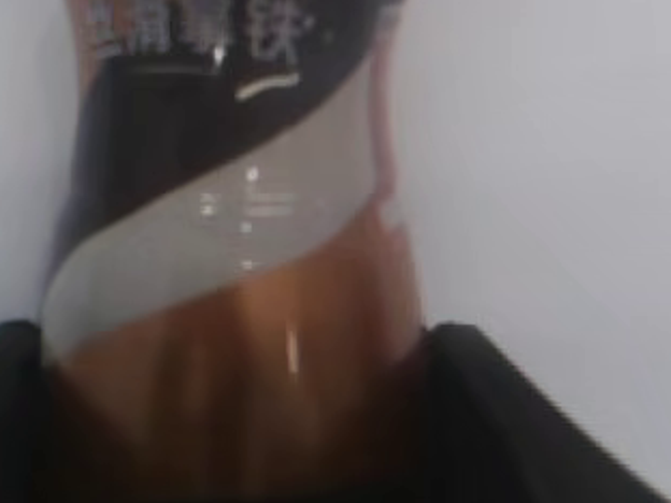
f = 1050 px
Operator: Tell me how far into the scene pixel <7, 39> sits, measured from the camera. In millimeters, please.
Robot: 130 mm
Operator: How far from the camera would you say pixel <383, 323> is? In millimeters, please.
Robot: 104 mm
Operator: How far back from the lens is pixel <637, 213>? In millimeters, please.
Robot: 146 mm
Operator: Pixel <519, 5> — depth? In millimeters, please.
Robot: 135 mm
